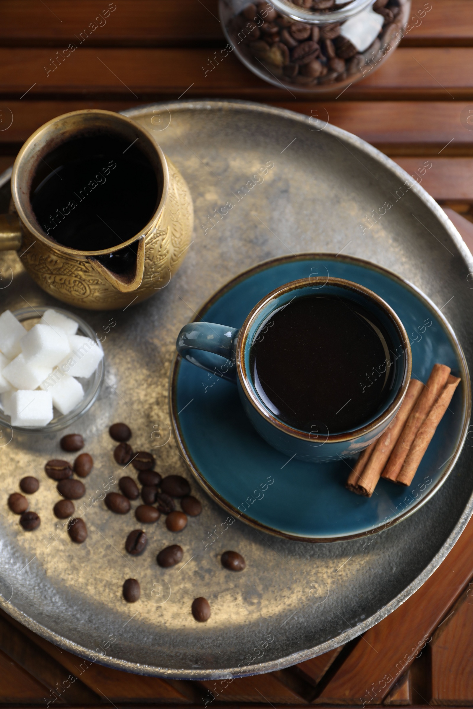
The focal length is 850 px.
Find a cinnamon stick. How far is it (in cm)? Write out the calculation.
Pixel: (387, 442)
Edges: (360, 494), (418, 381)
Apparent size = sqrt((418 - 360)^2 + (494 - 381)^2) = 127 px
Real size ≈ 6.1 cm
Depth = focal length * real size / apparent size = 850 * 6.1 / 127 = 40.8 cm
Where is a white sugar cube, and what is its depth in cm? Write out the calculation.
Pixel: (45, 345)
Edges: (21, 346), (69, 344)
Apparent size = sqrt((69 - 21)^2 + (346 - 344)^2) = 48 px
Real size ≈ 2.4 cm
Depth = focal length * real size / apparent size = 850 * 2.4 / 48 = 42.5 cm
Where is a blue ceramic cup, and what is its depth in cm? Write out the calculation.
Pixel: (235, 369)
Edges: (178, 337), (403, 396)
Apparent size = sqrt((403 - 178)^2 + (396 - 337)^2) = 233 px
Real size ≈ 10.0 cm
Depth = focal length * real size / apparent size = 850 * 10.0 / 233 = 36.5 cm
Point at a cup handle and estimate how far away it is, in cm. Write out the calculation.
Pixel: (210, 347)
Edges: (181, 330), (235, 367)
Apparent size = sqrt((235 - 181)^2 + (367 - 330)^2) = 65 px
Real size ≈ 2.9 cm
Depth = focal length * real size / apparent size = 850 * 2.9 / 65 = 37.9 cm
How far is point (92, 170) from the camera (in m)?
0.425
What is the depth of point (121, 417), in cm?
44.2
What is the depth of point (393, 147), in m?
0.510
